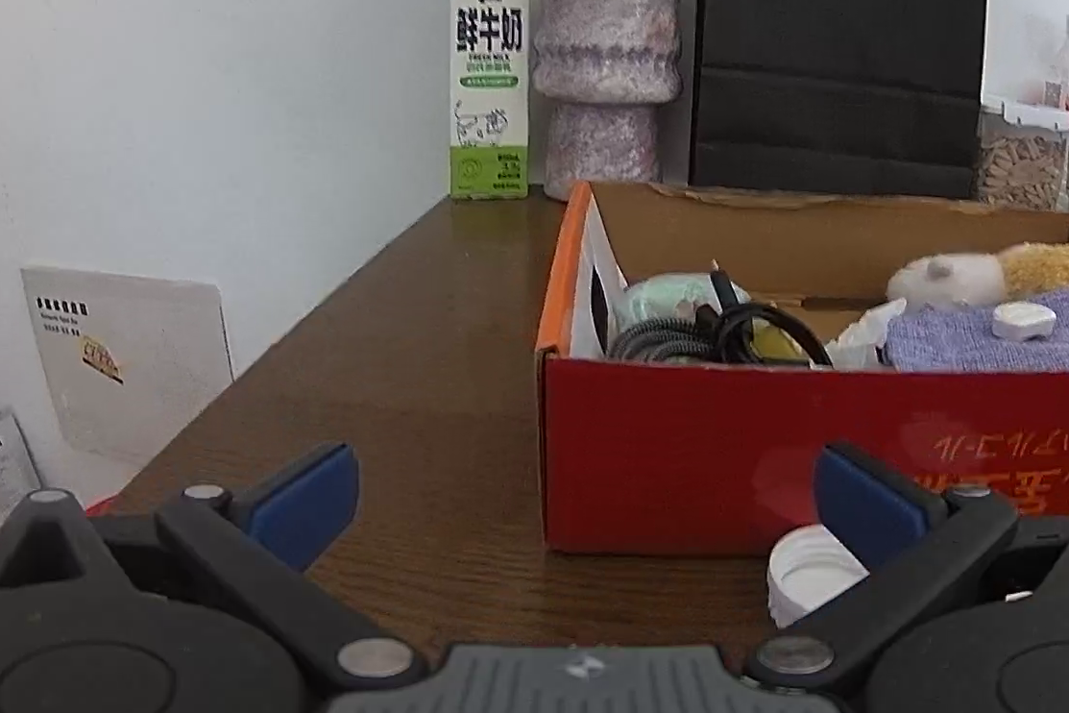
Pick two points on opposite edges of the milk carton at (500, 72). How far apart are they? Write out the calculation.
Physical size ≈ 7.0 cm
Edges: (450, 72), (528, 72)
Size in the image = 528 − 450 = 78 px
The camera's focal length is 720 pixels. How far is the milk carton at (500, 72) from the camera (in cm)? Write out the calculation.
Depth = focal length × physical size ÷ size in the image = 720 × 7.0 ÷ 78 = 64.6 cm
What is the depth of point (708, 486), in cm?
20.1
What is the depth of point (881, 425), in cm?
19.0
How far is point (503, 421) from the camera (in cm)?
29.8
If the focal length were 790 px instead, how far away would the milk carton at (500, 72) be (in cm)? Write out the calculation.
Depth = focal length × physical size ÷ size in the image = 790 × 7.0 ÷ 78 = 70.9 cm
